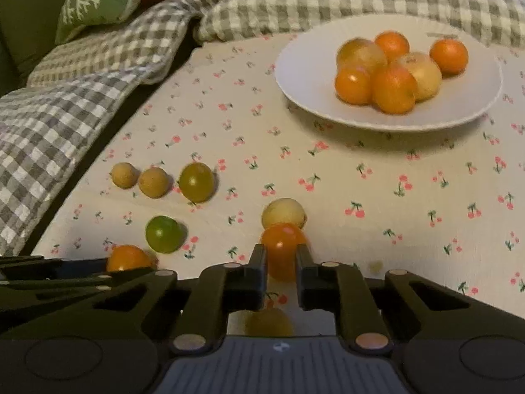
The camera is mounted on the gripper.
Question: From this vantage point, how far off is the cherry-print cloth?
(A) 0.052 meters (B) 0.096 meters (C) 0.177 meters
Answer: C

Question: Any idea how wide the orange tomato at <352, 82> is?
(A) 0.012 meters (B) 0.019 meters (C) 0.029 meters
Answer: C

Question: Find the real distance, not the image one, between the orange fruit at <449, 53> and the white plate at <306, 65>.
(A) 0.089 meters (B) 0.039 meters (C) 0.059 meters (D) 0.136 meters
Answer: D

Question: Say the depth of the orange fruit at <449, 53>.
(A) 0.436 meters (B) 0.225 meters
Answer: B

